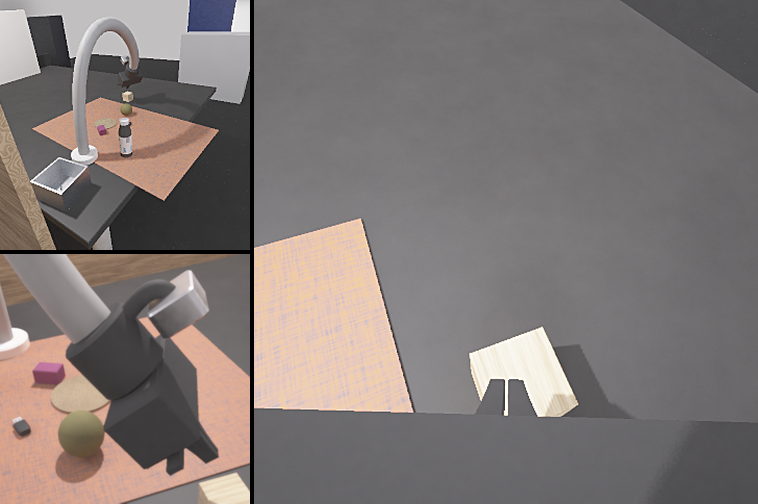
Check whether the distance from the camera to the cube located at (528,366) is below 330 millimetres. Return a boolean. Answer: true
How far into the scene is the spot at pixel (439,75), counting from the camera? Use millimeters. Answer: around 374 millimetres
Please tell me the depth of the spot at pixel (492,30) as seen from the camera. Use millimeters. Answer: around 434 millimetres
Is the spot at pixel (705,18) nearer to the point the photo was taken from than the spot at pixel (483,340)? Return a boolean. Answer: false
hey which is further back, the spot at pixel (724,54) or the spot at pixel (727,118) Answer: the spot at pixel (724,54)
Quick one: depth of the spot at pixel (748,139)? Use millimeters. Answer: around 346 millimetres
